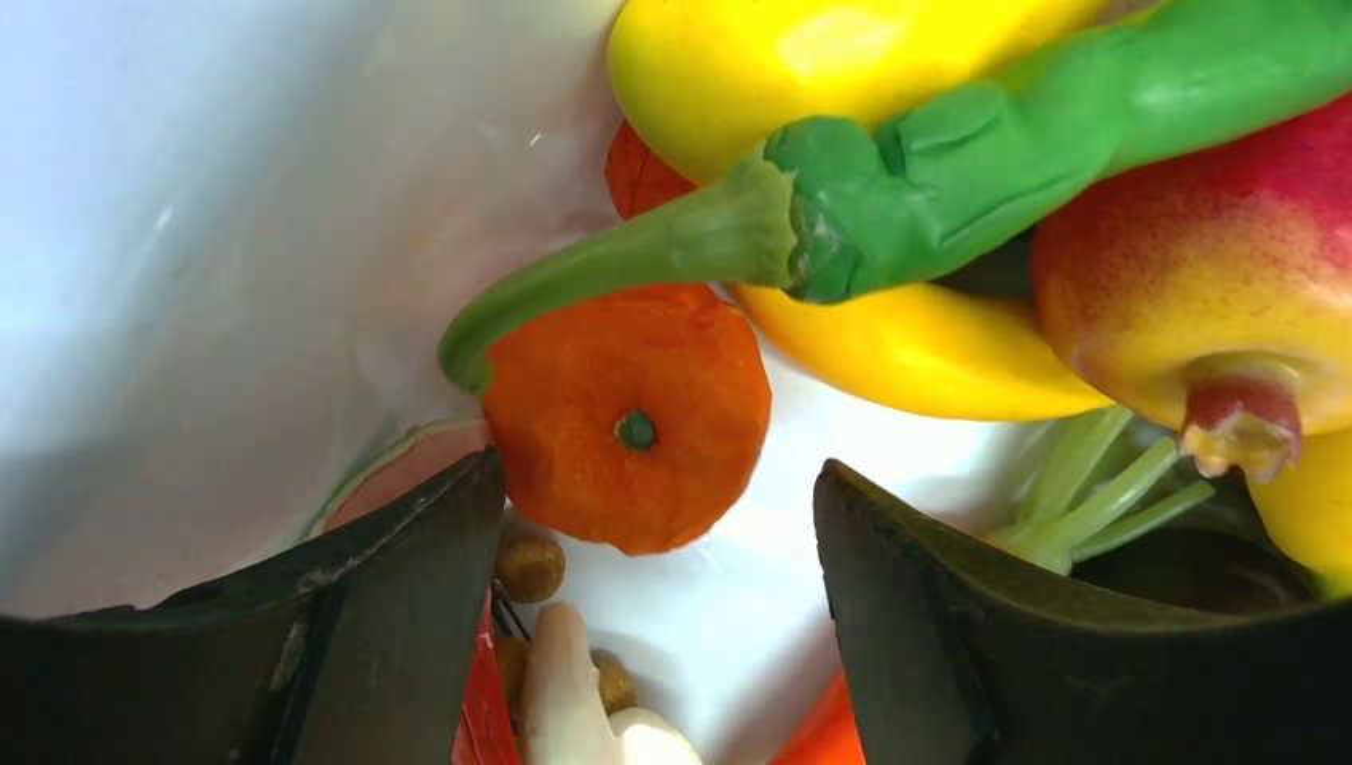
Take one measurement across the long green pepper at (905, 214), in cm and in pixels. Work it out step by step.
Actual size ≈ 2.2 cm
Opposite edges: (878, 127), (926, 279)
Size in pixels = √((926 − 878)² + (279 − 127)²) = 159 px
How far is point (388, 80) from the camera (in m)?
0.172
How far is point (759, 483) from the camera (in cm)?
20.9
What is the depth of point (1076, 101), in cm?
9.3
